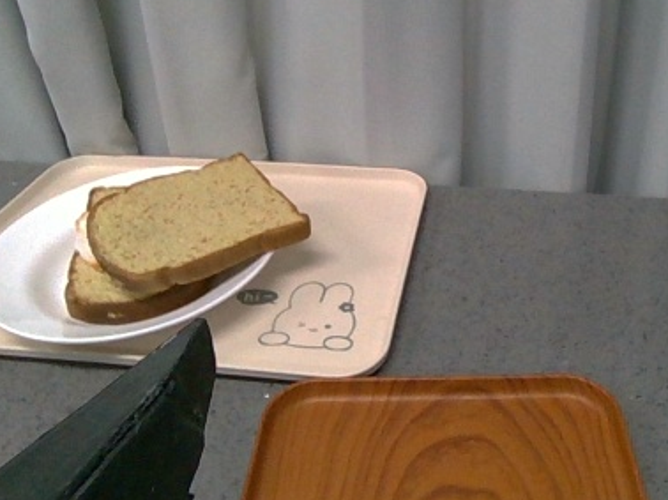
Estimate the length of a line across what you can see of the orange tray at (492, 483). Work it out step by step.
Real size ≈ 22.5 cm
Edges: (246, 484), (640, 484)
Size in the image = 640 − 246 = 394 px
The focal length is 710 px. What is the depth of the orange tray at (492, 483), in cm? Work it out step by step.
Depth = focal length × real size / size in the image = 710 × 22.5 / 394 = 40.5 cm
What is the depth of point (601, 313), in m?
0.534
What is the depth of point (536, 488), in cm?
40.0
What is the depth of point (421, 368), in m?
0.487
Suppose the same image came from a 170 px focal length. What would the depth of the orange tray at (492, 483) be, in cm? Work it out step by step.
Depth = focal length × real size / size in the image = 170 × 22.5 / 394 = 9.7 cm
